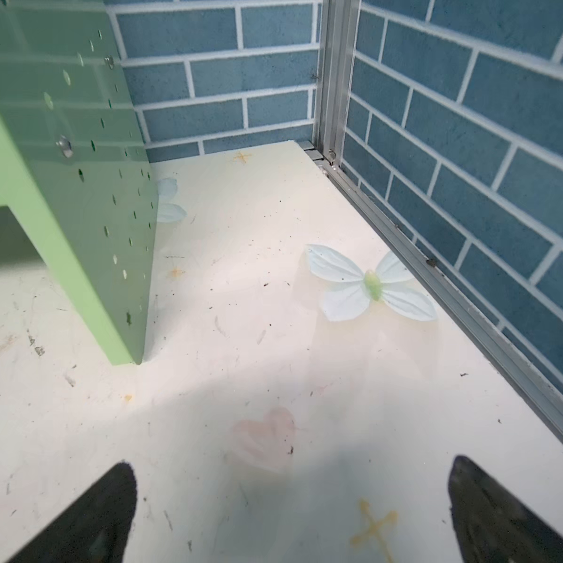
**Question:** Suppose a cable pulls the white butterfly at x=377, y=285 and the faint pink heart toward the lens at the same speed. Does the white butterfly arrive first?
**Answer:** no

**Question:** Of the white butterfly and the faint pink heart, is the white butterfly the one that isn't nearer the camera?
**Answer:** yes

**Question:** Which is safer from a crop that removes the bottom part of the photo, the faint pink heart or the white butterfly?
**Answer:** the white butterfly

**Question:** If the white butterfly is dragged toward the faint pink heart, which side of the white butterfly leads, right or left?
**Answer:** left

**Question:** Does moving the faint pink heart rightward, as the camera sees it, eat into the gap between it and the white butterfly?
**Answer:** yes

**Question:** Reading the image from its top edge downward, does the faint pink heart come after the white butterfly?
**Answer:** yes

